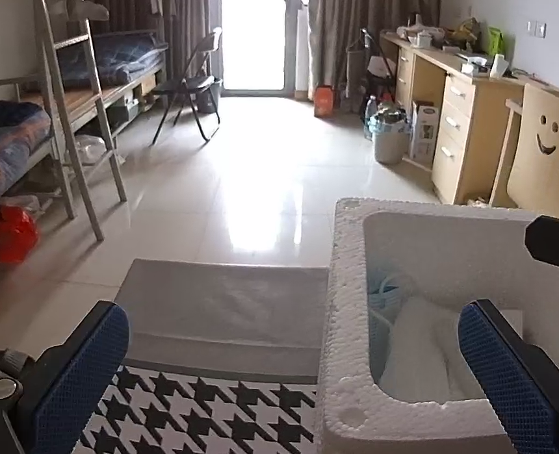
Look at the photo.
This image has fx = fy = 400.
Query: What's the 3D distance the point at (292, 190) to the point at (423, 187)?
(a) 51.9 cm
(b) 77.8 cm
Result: (b) 77.8 cm
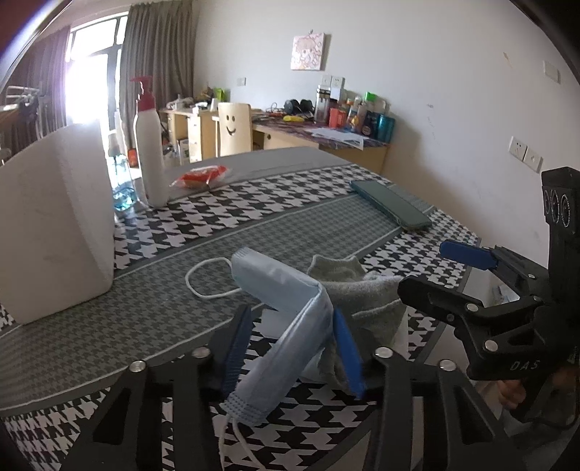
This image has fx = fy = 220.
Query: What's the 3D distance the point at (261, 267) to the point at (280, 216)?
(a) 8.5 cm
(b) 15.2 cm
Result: (b) 15.2 cm
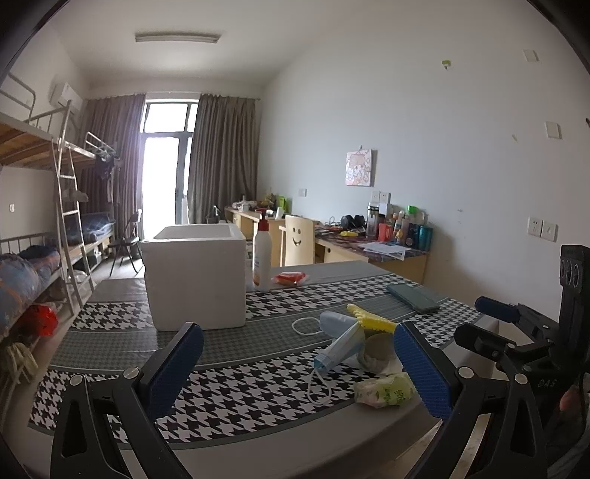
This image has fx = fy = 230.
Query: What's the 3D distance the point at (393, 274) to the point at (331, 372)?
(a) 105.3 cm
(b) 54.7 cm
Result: (b) 54.7 cm
